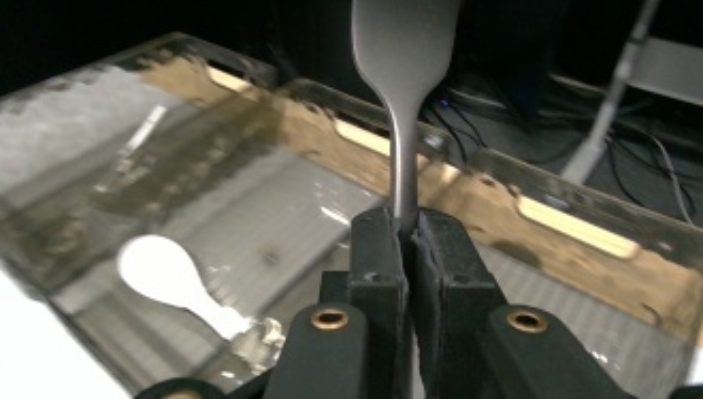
### Please tell me the depth of the point at (684, 163) as seen from the camera.
[1] 607 millimetres
[2] 378 millimetres
[3] 1569 millimetres
[4] 976 millimetres
[3]

### Please tell me the depth of the point at (239, 252) as seen from the camera.
[1] 361 millimetres
[2] 724 millimetres
[1]

### Please tell me the depth of the point at (222, 133) as seen from the camera.
[1] 397 millimetres
[2] 234 millimetres
[1]

